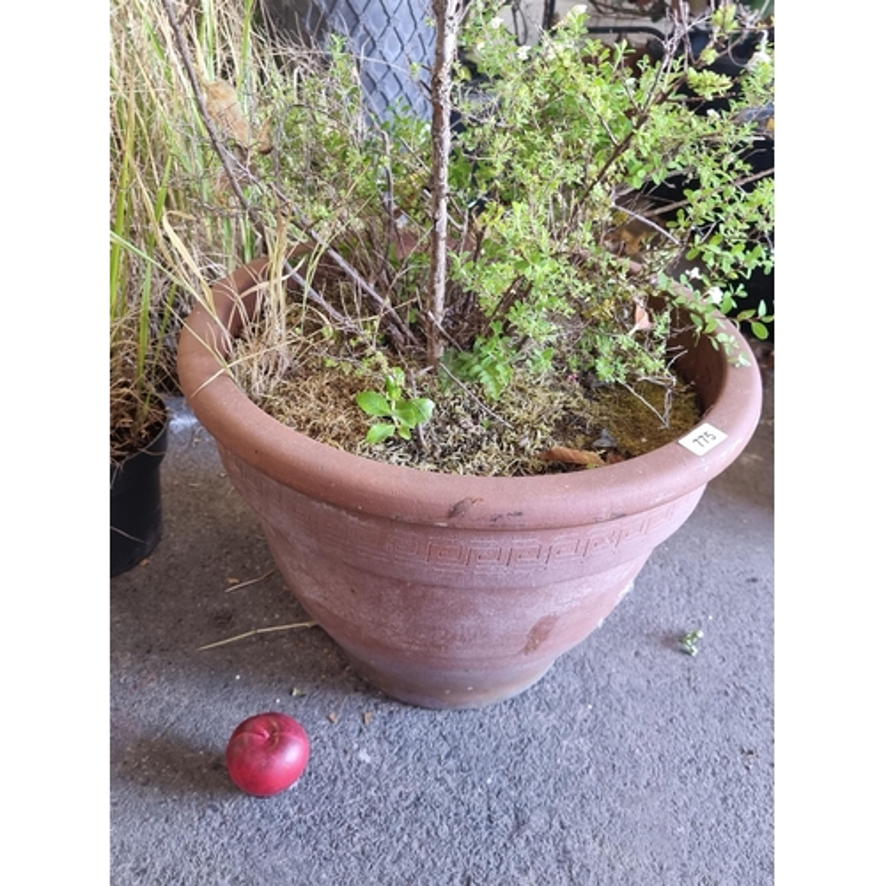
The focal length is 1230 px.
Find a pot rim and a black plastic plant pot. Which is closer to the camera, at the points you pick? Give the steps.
Pot rim: at (449, 488), depth ≈ 88.1 cm
Black plastic plant pot: at (137, 504), depth ≈ 125.0 cm
Compare the depths: 88.1 < 125.0
Answer: pot rim
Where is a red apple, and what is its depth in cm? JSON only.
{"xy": [266, 753], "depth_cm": 104.7}
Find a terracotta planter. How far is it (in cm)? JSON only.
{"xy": [456, 537], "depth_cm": 89.7}
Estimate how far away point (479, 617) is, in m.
0.983
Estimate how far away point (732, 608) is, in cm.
131.6
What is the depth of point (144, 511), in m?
1.268
